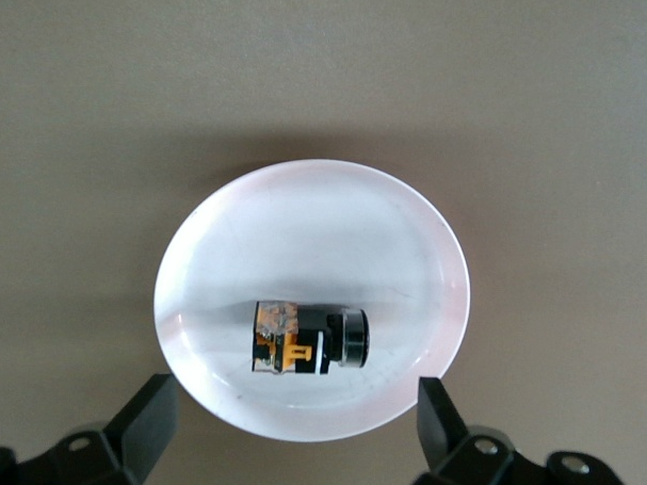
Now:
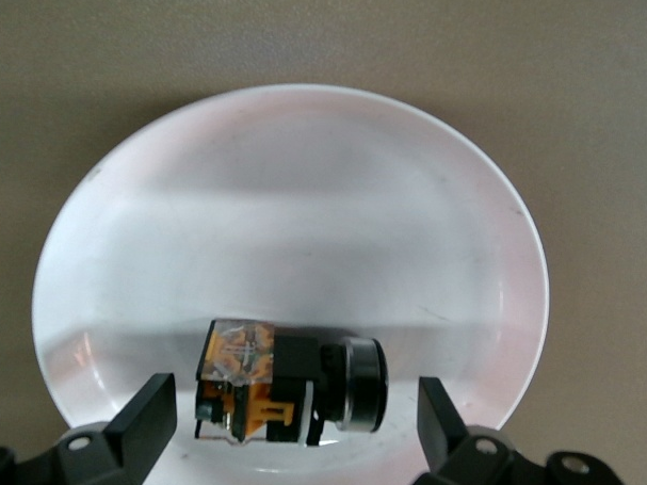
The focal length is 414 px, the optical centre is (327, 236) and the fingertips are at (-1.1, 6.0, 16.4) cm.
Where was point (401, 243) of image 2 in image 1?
[375, 247]
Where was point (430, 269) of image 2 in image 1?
[394, 263]
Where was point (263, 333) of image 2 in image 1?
[290, 307]
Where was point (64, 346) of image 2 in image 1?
[168, 319]
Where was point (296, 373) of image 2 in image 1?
[312, 327]
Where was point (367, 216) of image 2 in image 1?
[352, 231]
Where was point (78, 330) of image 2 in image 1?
[175, 310]
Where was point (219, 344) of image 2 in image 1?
[263, 314]
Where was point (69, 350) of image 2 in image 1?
[171, 321]
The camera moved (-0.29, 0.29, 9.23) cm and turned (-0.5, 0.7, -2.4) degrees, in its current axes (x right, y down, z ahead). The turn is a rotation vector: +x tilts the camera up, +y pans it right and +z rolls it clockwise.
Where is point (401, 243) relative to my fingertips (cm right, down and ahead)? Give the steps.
In image 1: (375, 247)
Lens distortion: small
With the camera's turn undone = (375, 247) rotated by (0.5, -0.7, 2.4) degrees = (369, 245)
Disparity in x = 369 - 401 = -32 px
Pixels from centre = 369 - 327 = 42 px
Depth = (focal length * move right - pixels from centre * move ahead) / disparity = (414 * (-0.29) - 42 * 9.23) / (-32) = (-120.06 - 387.66) / (-32) = -507.72 / (-32) = 15.9 cm
Right of the camera = (x - centre x) * depth / focal length = (401 - 327) * 15.9 / 414 = 2.8 cm
Down from the camera = (y - centre y) * depth / focal length = (243 - 236) * 15.9 / 414 = 0.3 cm
From the fingertips = (right, down, depth) - fingertips = (2.8, 0.3, 15.9) - (-1.1, 6.0, 16.4) = (3.9, -5.7, -0.5) cm
Would closing now pinch that exact spot? no
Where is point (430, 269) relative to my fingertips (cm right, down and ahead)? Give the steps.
In image 1: (394, 263)
Lens distortion: small
With the camera's turn undone = (394, 263) rotated by (0.5, -0.7, 2.4) degrees = (388, 262)
Disparity in x = 388 - 430 = -42 px
Pixels from centre = 388 - 327 = 61 px
Depth = (focal length * move right - pixels from centre * move ahead) / disparity = (414 * (-0.29) - 61 * 9.23) / (-42) = (-120.06 - 563.03) / (-42) = -683.09 / (-42) = 16.3 cm
Right of the camera = (x - centre x) * depth / focal length = (430 - 327) * 16.3 / 414 = 4.1 cm
Down from the camera = (y - centre y) * depth / focal length = (269 - 236) * 16.3 / 414 = 1.3 cm
From the fingertips = (right, down, depth) - fingertips = (4.1, 1.3, 16.3) - (-1.1, 6.0, 16.4) = (5.2, -4.7, -0.1) cm
Would closing now pinch that exact spot? no
